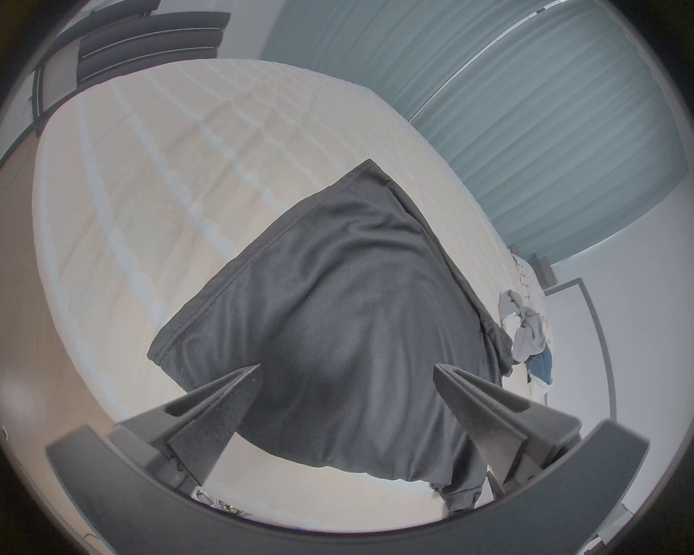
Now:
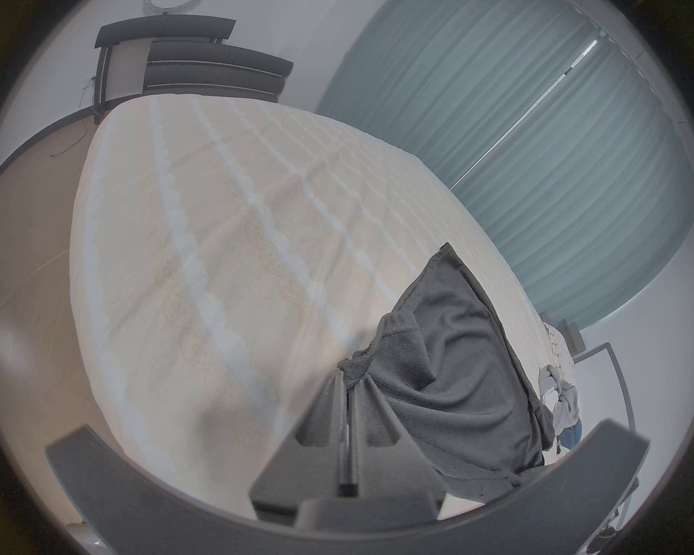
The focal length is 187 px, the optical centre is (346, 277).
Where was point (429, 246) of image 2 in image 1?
[348, 164]
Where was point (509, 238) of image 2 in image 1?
[471, 172]
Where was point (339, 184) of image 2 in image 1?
[242, 118]
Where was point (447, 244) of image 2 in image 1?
[368, 160]
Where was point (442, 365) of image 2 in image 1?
[336, 267]
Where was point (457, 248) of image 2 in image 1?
[388, 167]
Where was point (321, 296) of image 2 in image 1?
[199, 212]
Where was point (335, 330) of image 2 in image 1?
[209, 237]
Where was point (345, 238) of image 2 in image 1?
[234, 163]
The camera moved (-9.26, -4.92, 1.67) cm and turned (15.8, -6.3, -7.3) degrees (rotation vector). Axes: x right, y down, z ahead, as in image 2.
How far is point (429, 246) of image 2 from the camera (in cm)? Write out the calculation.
Match in image 1: (348, 164)
Lens distortion: too large to triangulate
Depth by eye: about 31.9 cm
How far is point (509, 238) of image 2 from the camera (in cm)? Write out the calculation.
Match in image 1: (471, 172)
Lens distortion: too large to triangulate
Depth by eye: about 112.5 cm
